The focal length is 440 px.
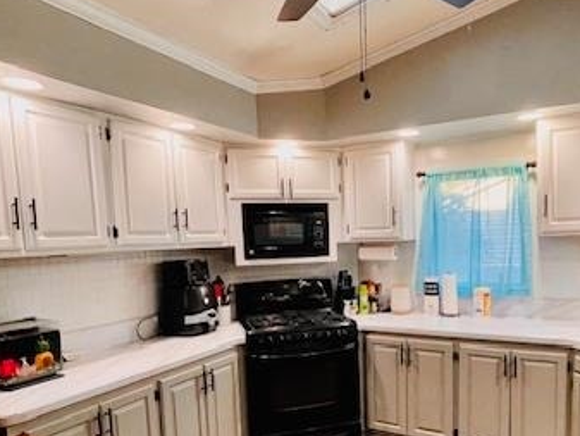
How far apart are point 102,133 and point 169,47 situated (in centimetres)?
63

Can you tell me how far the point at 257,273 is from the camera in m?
3.62

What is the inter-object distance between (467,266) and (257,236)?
164cm

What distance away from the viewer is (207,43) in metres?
2.86

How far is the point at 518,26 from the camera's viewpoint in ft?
8.89

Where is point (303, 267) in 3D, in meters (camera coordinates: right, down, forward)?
(0.14, 0.45, 3.70)

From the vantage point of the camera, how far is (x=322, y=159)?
3522mm

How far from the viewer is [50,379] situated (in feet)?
6.99

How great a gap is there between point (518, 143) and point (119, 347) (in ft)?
10.0

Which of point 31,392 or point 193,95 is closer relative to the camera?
point 31,392

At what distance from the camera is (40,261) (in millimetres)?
2550

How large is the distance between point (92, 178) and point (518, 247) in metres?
2.80

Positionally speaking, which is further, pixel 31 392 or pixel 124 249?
pixel 124 249

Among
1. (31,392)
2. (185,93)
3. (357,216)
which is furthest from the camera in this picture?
(357,216)

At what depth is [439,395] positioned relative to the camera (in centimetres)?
276

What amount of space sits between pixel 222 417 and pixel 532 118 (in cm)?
275

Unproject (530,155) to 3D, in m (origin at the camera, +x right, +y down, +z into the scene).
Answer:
(1.74, -0.43, 3.06)

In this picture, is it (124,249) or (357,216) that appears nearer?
(124,249)

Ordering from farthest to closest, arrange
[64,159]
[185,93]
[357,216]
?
1. [357,216]
2. [185,93]
3. [64,159]

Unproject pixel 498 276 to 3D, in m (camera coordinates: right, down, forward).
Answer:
(1.58, 0.45, 3.12)

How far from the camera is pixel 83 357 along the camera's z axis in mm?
2574

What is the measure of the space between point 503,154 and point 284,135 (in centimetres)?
163

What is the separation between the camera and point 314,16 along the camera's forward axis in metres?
2.70
